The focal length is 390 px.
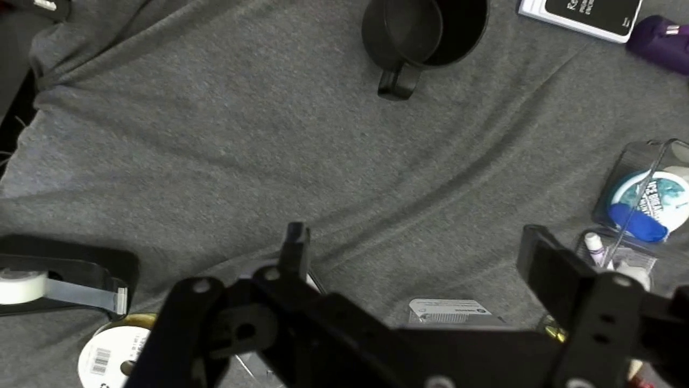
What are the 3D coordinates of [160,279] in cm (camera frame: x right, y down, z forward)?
(-19.7, 8.9, 42.1)

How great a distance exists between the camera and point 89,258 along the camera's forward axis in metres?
0.385

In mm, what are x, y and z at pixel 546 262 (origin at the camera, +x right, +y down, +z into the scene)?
(72, 24, 142)

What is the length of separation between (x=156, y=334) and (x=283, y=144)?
33.1cm

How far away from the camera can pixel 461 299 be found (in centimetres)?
48.5

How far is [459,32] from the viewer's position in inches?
13.67

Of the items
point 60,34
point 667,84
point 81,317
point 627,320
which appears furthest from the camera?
point 667,84

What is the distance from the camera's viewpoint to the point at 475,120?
433mm

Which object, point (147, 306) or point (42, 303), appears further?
point (147, 306)

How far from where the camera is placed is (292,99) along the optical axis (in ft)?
1.310

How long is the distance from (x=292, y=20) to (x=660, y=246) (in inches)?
20.36

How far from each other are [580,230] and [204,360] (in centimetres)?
50.9

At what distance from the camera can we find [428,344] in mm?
88

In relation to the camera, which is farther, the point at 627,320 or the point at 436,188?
the point at 436,188

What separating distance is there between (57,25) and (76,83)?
50mm

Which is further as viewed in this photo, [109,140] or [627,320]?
[109,140]

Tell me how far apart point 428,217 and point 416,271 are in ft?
0.218

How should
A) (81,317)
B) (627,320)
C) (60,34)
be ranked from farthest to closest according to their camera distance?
(81,317) → (60,34) → (627,320)

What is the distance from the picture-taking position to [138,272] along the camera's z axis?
412 mm

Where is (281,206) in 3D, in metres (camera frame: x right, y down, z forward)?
(-0.069, 0.011, 0.423)

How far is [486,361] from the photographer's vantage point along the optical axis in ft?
0.280

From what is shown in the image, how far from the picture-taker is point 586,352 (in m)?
0.079

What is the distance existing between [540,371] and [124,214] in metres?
0.413
